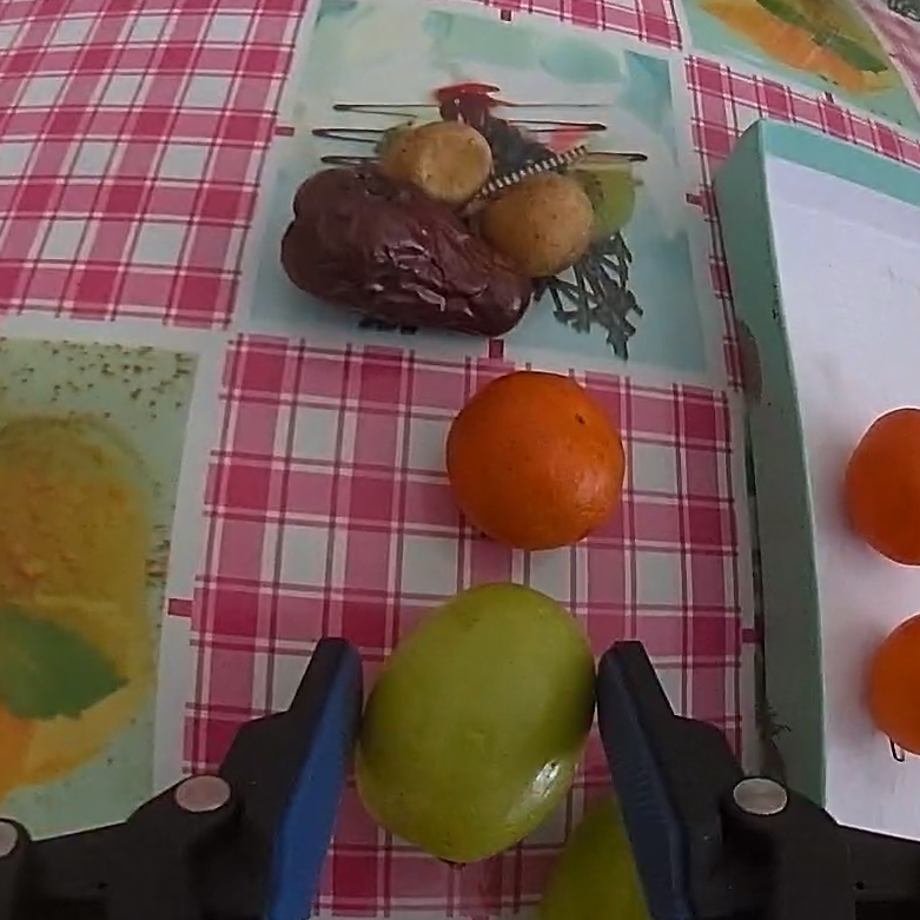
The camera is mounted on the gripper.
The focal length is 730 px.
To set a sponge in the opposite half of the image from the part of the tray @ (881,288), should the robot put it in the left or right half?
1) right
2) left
2)

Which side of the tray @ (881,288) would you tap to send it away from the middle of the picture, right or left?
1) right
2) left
2)

